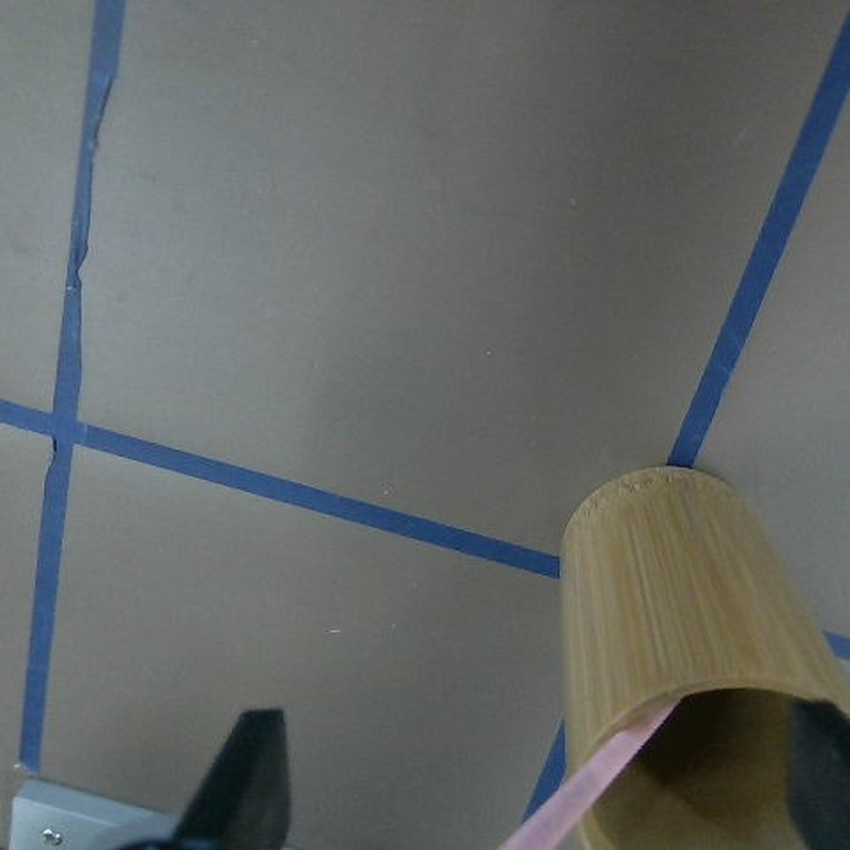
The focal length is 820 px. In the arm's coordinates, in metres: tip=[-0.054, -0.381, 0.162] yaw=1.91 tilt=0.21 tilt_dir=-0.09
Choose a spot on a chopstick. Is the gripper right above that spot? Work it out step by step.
Chopstick: pixel (583, 799)
Spot straight below the gripper: (538, 450)
Offset right in the image ≈ 0.011 m
Offset up in the image ≈ -0.026 m
Image right, in the arm's axes = (cos(yaw), sin(yaw)) = (cos(1.91), sin(1.91)) = (-0.333, 0.943)
Image up, in the arm's axes = (-sin(yaw), cos(yaw)) = (-0.943, -0.333)
Move = offset right × image right + offset up × image up = 0.011 × (-0.333, 0.943) + (-0.026) × (-0.943, -0.333) = (0.021, 0.019) m
Goal = tip + move = (-0.054, -0.381) + (0.021, 0.019) = (-0.033, -0.362) m
Length of the move = √(0.021² + 0.019²) = 0.028 m
Lined up (within 0.02 m)? 0.028 ≥ 0.02, so no
